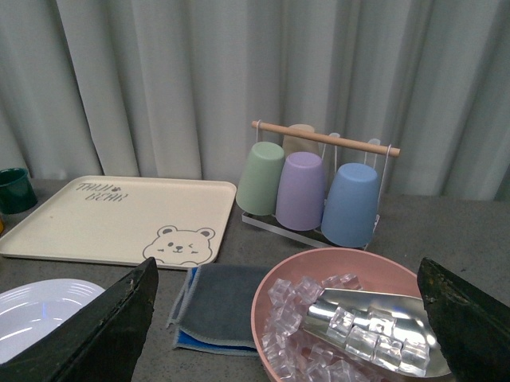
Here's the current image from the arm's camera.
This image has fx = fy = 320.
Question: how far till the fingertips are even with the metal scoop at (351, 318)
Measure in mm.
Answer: 138 mm.

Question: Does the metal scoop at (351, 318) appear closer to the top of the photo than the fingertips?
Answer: No.

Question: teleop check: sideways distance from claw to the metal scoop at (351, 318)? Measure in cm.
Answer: 8.8 cm to the right.

